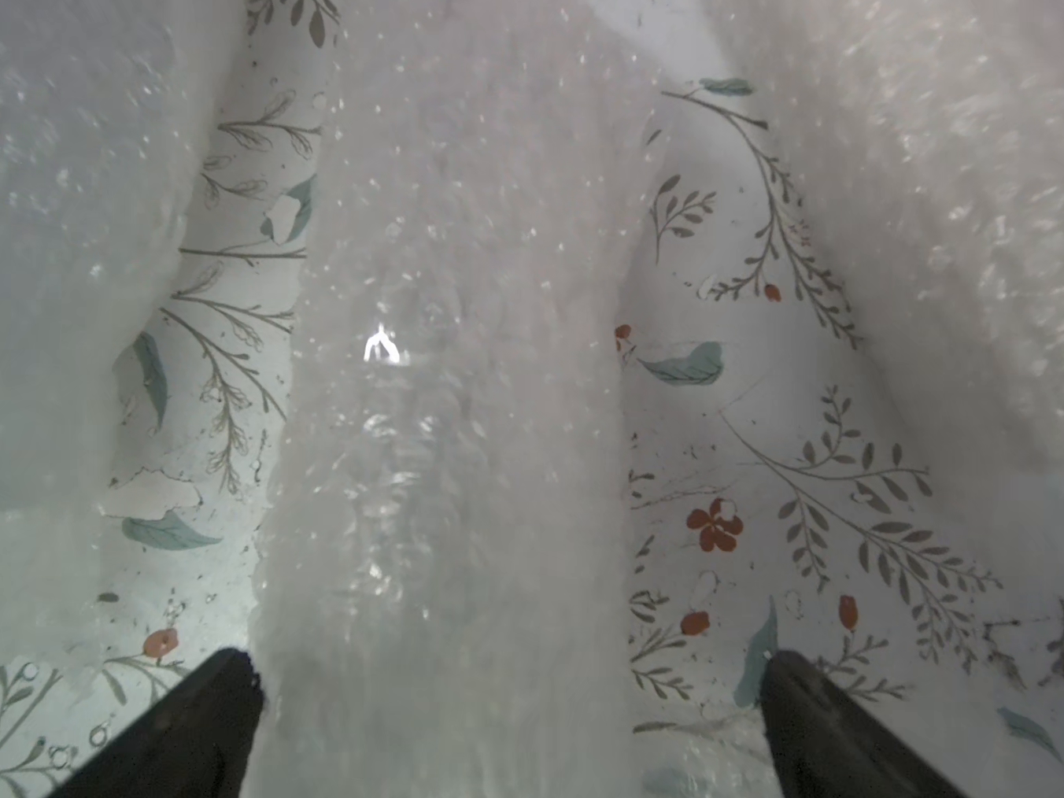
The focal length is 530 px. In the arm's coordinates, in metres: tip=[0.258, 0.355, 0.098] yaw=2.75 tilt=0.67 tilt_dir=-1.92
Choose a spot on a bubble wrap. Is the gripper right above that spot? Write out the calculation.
Bubble wrap: at (1058, 323)
Spot straight below the gripper: (518, 605)
Error right in the image ≈ 0.130 m
Error up in the image ≈ 0.071 m
Image right, in the arm's axes = (cos(yaw), sin(yaw)) = (cos(2.75), sin(2.75)) = (-0.924, 0.382)
Image up, in the arm's axes = (-sin(yaw), cos(yaw)) = (-0.382, -0.924)
Move = error right × image right + error up × image up = 0.130 × (-0.924, 0.382) + 0.071 × (-0.382, -0.924) = (-0.147, -0.016) m
Goal = tip + move = (0.258, 0.355) + (-0.147, -0.016) = (0.111, 0.339) m
Distance to move = √((-0.147)² + (-0.016)²) = 0.148 m
Lined up (within 0.02 m)? 0.148 ≥ 0.02, so no
